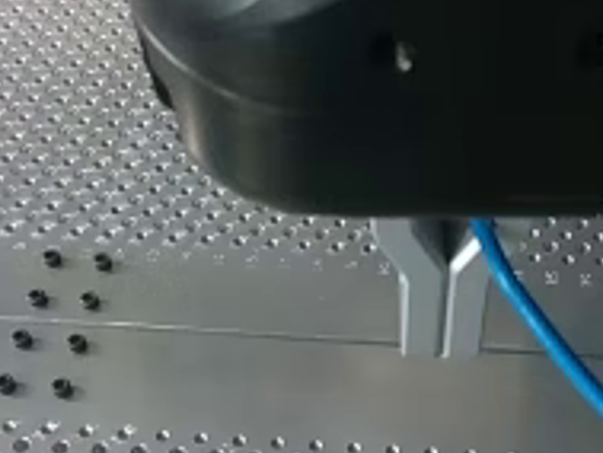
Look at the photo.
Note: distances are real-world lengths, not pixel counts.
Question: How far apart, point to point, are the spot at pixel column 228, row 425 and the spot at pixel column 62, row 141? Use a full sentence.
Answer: distance from the spot at pixel column 228, row 425 to the spot at pixel column 62, row 141 is roughly 25.4 cm

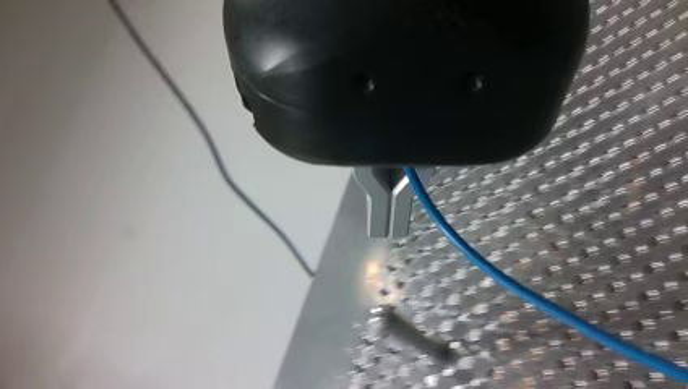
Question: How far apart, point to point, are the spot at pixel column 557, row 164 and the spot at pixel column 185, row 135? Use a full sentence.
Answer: distance from the spot at pixel column 557, row 164 to the spot at pixel column 185, row 135 is roughly 35.5 cm

